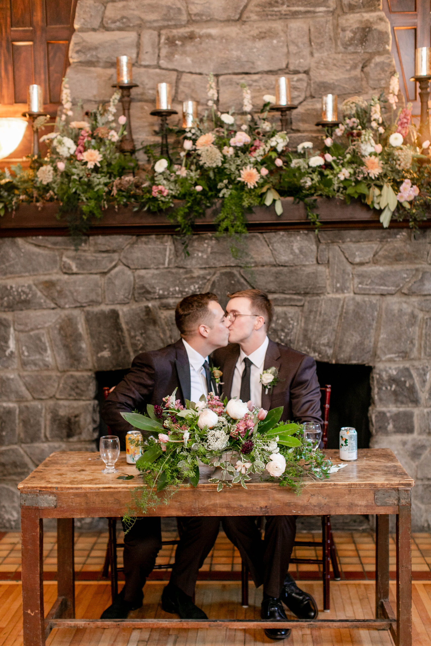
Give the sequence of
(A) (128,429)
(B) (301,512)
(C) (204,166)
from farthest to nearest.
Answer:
(C) (204,166), (A) (128,429), (B) (301,512)

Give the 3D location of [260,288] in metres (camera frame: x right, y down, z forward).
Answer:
(0.26, -0.20, 3.47)

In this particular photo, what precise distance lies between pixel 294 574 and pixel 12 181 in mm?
2643

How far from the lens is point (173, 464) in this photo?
2.17 meters

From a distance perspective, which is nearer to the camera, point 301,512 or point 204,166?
point 301,512

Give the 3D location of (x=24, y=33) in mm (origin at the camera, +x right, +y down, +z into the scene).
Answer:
(-1200, -1818, 3770)

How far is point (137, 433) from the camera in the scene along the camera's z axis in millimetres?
2389

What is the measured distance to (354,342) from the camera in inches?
138

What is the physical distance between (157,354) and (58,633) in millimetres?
1301

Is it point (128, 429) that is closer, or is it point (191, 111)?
point (128, 429)

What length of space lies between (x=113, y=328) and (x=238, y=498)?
5.38 feet

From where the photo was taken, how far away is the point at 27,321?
11.7ft

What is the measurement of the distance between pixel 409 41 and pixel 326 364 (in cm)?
205

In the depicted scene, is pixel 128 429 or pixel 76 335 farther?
pixel 76 335

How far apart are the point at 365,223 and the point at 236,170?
0.78 metres

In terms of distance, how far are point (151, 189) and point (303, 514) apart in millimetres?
1937

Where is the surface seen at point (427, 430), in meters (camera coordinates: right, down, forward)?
(1.24, 0.63, 3.52)

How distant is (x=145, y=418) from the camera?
7.38ft

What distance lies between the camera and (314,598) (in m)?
2.85

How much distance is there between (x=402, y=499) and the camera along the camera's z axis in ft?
7.18

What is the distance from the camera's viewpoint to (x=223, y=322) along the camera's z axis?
116 inches

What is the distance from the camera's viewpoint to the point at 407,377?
3490mm

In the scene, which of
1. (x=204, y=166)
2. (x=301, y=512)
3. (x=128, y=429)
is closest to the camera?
(x=301, y=512)
